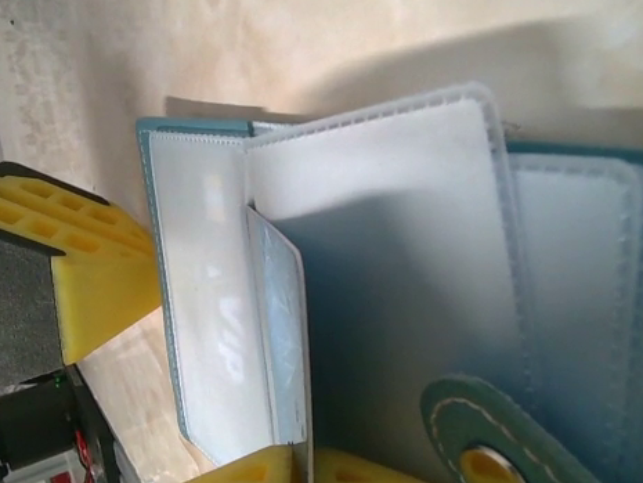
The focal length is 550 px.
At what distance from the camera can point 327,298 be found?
9.7 centimetres

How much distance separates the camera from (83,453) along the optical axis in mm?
410

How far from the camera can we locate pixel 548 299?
0.06 m

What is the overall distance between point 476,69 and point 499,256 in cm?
2.3

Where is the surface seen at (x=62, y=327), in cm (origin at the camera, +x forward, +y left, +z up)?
(15.6, 7.6, -2.5)

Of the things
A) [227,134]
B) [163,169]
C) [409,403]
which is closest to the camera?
[409,403]

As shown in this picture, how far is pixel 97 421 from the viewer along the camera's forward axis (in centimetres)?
39.0

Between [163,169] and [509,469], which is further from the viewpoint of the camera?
[163,169]

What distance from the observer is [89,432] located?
0.41 metres

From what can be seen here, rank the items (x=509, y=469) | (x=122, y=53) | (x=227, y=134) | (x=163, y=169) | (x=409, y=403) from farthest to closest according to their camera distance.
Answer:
(x=122, y=53), (x=163, y=169), (x=227, y=134), (x=409, y=403), (x=509, y=469)

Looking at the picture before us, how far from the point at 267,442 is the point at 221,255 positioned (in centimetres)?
4.6

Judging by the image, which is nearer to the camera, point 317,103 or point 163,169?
point 317,103

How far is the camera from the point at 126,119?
191mm

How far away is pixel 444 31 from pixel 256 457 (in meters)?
0.07

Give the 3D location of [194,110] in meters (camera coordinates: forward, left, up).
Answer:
(0.140, 0.033, 0.034)

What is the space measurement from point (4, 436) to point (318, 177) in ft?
1.40

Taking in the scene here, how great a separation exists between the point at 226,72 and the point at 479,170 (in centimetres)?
7.3

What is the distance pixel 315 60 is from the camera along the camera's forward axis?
0.09m

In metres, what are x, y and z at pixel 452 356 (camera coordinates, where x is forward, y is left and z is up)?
(0.077, -0.018, -0.016)

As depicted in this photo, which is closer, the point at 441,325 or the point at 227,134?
the point at 441,325

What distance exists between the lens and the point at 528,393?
0.221ft

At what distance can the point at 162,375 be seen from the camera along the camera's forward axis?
0.728 ft

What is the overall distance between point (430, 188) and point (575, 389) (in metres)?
0.03
